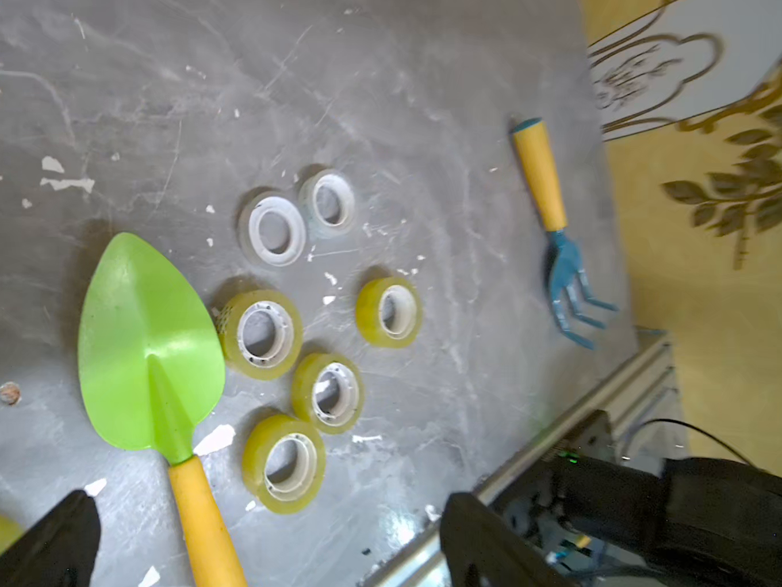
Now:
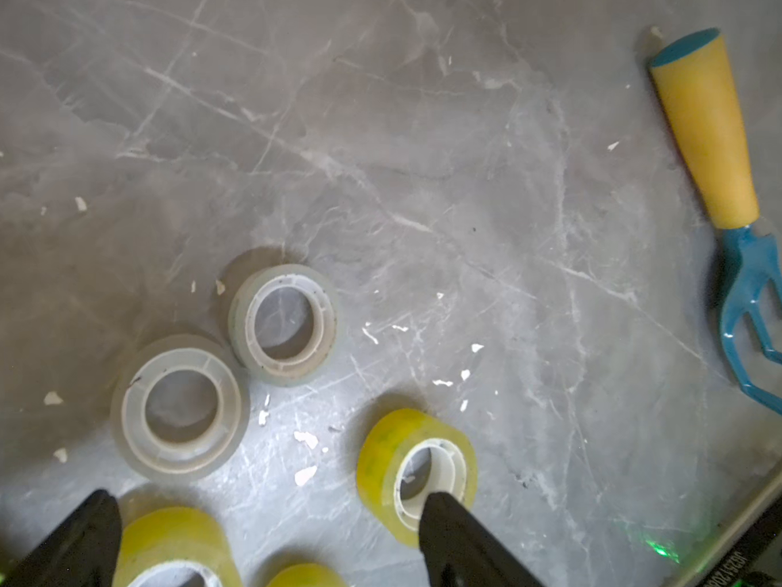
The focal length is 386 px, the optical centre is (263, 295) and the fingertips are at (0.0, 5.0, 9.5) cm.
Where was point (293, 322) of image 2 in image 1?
[329, 209]
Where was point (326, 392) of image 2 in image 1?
[343, 254]
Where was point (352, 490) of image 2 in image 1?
[352, 317]
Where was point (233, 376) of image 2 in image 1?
[302, 223]
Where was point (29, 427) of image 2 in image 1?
[197, 220]
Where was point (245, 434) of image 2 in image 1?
[302, 261]
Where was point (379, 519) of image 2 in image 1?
[366, 339]
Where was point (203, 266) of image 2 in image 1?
[289, 164]
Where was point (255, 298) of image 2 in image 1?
[316, 185]
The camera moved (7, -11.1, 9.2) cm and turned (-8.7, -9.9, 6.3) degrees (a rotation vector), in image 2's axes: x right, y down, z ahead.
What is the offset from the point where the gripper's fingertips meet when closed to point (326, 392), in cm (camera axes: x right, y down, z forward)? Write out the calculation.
In image 1: (343, 254)
Lens distortion: small
Without the rotation = (343, 254) rotated by (8.7, 9.9, -6.3) degrees = (411, 176)
Parallax in y = 176 − 392 = -216 px
Pixels from centre = 176 − 295 = -119 px
Depth = (focal length × move down − pixels from centre × move ahead) / parallax = (386 × (-11.1) − (-119) × 9.2) / (-216) = (-4284.6 − (-1094.8)) / (-216) = -3189.8 / (-216) = 14.8 cm
Right of the camera ≈ 2.4 cm
Down from the camera ≈ 3.5 cm
From the fingertips = (right, down, depth) − fingertips = (2.4, 3.5, 14.8) − (0.0, 5.0, 9.5) = (2.4, -1.5, 5.3) cm
Between the fingers? no
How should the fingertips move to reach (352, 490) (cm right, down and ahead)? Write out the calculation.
In image 1: (352, 317)
Lens distortion: small
Without the rotation = (352, 317) rotated by (8.7, 9.9, -6.3) degrees = (425, 243)
Parallax in y = 243 − 490 = -247 px
Pixels from centre = 243 − 295 = -52 px
Depth = (focal length × move down − pixels from centre × move ahead) / parallax = (386 × (-11.1) − (-52) × 9.2) / (-247) = (-4284.6 − (-478.4)) / (-247) = -3806.2 / (-247) = 15.4 cm
Right of the camera ≈ 3.5 cm
Down from the camera ≈ 7.3 cm
From the fingertips = (right, down, depth) − fingertips = (3.5, 7.3, 15.4) − (0.0, 5.0, 9.5) = (3.5, 2.3, 5.9) cm
Between the fingers? no
